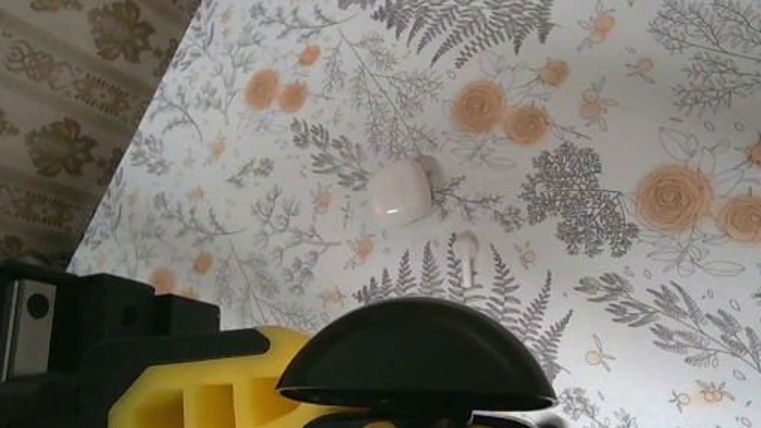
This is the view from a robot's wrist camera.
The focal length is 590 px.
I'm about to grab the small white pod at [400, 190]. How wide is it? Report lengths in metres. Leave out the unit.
0.045

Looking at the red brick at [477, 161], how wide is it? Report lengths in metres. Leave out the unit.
no red brick in view

